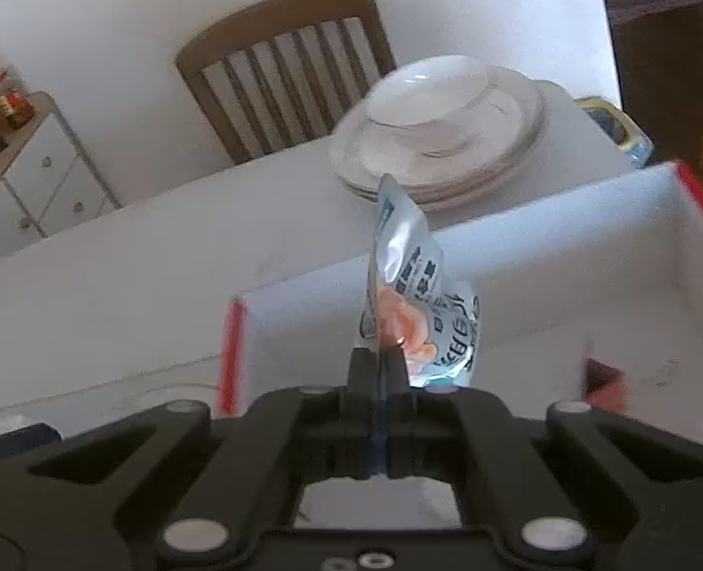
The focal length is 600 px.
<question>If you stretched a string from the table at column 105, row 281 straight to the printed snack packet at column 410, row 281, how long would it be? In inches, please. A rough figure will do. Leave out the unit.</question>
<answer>24</answer>
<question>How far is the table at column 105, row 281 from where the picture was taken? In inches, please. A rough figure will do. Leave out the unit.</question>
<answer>26</answer>
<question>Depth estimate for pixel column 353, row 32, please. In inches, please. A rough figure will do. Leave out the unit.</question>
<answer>46</answer>
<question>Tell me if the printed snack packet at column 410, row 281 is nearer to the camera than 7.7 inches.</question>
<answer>Yes.</answer>
